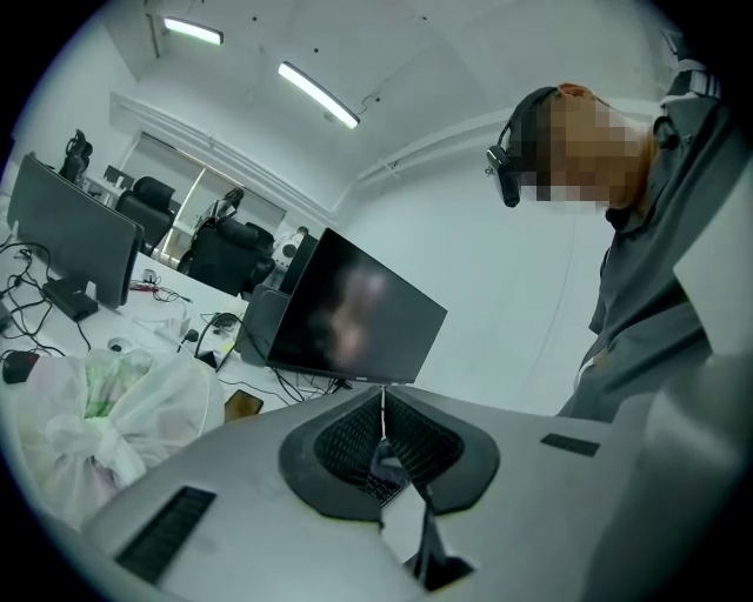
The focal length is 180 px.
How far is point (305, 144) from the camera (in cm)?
216.1
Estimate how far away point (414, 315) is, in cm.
63.1
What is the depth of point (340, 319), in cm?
46.4
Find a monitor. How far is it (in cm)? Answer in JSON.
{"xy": [354, 320], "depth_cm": 49.0}
